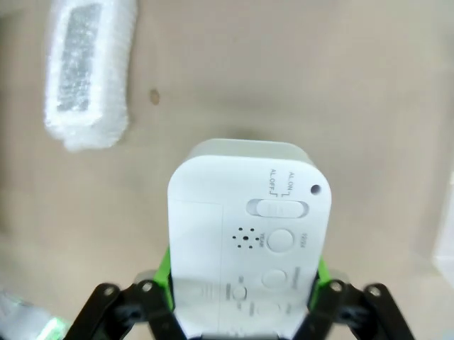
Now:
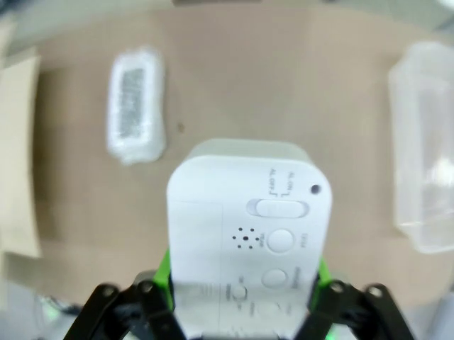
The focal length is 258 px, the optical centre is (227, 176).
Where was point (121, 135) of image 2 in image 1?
[61, 106]
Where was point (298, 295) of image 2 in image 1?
moved
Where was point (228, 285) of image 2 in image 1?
moved
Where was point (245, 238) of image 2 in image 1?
moved
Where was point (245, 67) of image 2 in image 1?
[264, 9]
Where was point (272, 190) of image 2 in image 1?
moved
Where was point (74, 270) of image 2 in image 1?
[27, 273]
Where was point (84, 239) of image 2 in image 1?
[33, 240]
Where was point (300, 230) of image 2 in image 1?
moved
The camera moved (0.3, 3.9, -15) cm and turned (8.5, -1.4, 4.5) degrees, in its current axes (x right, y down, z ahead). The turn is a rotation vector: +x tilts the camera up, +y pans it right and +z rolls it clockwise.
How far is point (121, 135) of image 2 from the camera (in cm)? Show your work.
In image 1: (61, 106)
Lens distortion: too large to triangulate
Depth ≈ 36.6 cm
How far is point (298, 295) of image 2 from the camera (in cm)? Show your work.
In image 1: it moved, so can't triangulate
Depth ≈ 10.5 cm
